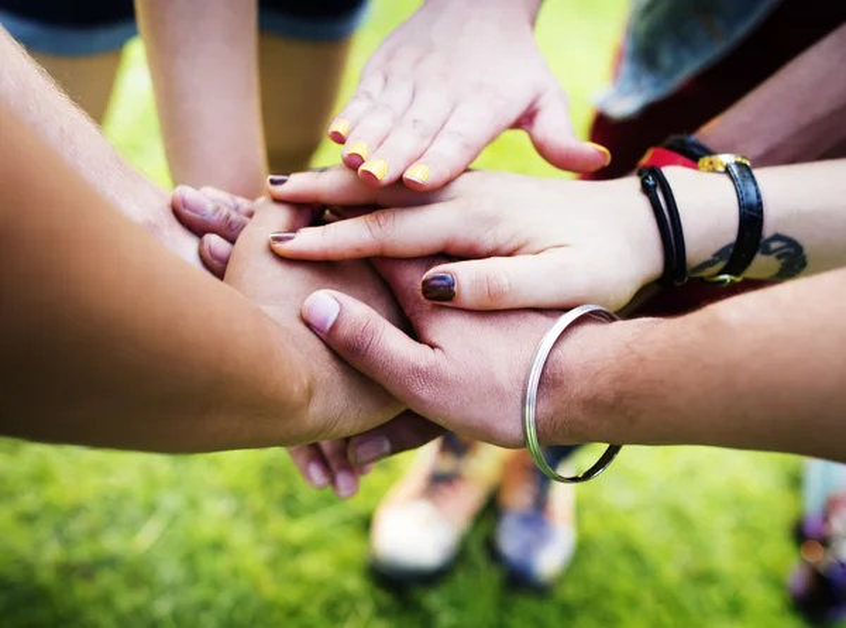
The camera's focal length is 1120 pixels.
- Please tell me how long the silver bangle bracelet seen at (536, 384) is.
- 65 mm
